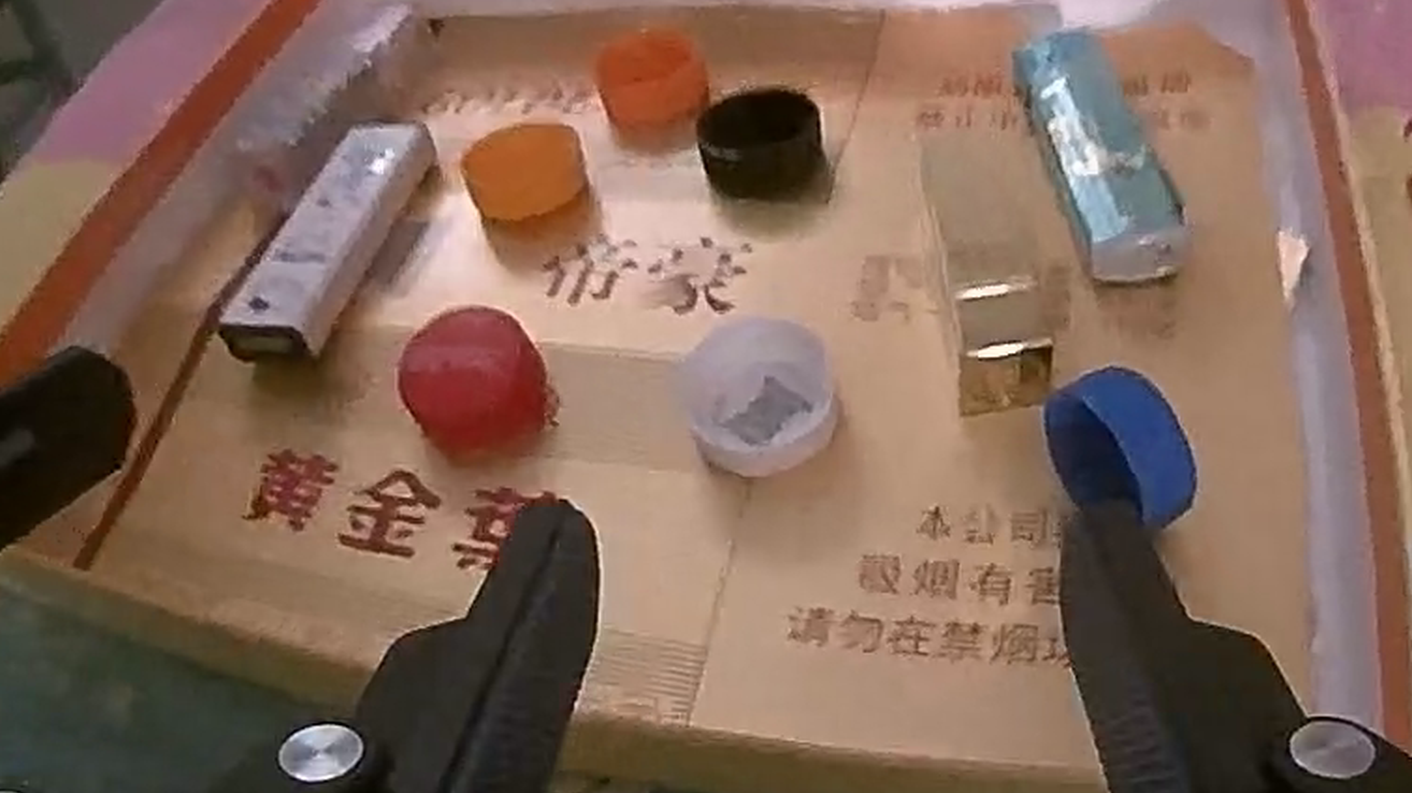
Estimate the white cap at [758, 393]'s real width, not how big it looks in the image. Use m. ~0.029 m
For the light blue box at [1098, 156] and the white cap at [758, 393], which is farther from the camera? The light blue box
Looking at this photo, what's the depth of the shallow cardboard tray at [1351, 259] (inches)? ~8.0 in
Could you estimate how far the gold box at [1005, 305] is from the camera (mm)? ~213 mm
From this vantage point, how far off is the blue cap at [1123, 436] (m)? ~0.178 m
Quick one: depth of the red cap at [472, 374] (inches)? ~8.8 in
